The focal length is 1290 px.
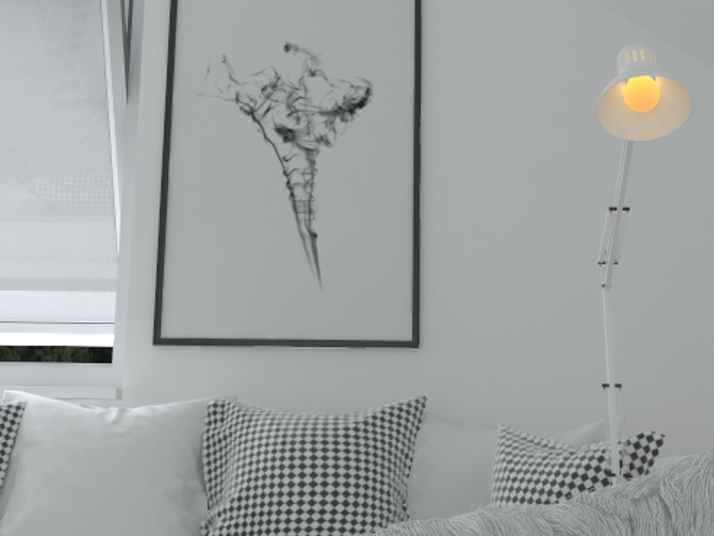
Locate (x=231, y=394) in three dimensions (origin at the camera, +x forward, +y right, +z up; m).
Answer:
(3.50, -0.34, -0.34)

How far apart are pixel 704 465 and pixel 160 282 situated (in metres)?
2.00

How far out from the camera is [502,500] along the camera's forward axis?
268 centimetres

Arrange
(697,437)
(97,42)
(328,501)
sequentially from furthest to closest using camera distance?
(97,42) → (697,437) → (328,501)

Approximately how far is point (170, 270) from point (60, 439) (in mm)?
659

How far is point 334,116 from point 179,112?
1.44ft

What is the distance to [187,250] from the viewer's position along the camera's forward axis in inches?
140

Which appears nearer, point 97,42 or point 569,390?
point 569,390

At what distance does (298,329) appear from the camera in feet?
11.5

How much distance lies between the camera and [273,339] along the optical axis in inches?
138

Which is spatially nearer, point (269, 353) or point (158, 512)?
point (158, 512)

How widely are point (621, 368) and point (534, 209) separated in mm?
484

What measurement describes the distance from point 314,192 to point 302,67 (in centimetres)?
36

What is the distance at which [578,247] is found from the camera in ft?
11.5

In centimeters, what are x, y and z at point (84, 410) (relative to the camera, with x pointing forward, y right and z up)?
(314, -65, -34)

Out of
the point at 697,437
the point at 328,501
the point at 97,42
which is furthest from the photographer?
the point at 97,42

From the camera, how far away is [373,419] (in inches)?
119

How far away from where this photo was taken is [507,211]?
3.54 metres

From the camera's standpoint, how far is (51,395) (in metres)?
3.45

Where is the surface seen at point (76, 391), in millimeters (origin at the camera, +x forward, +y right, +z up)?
(3452, -741, -323)

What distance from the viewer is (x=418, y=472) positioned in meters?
3.00

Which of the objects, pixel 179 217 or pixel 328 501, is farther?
pixel 179 217

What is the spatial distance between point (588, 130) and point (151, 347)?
4.41ft
